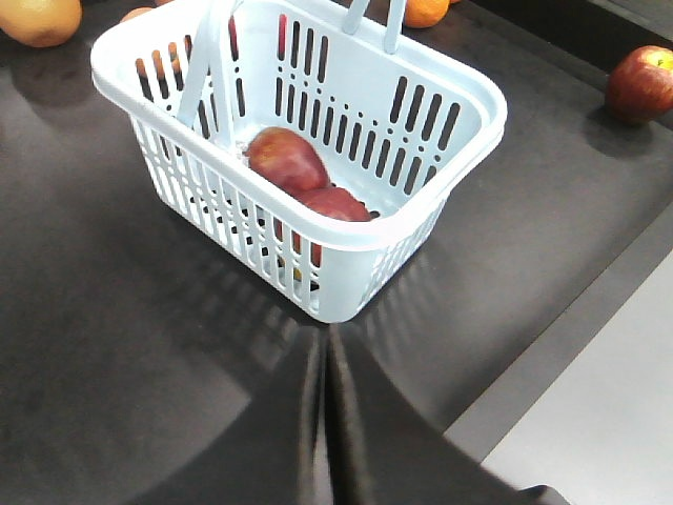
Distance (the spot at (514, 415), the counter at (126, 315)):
290mm
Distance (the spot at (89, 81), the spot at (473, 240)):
452mm
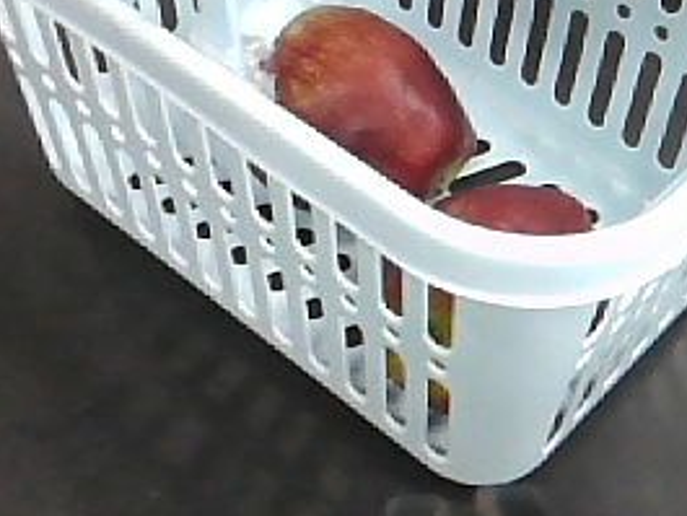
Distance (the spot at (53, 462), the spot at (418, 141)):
157mm
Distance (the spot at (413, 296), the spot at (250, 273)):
84mm
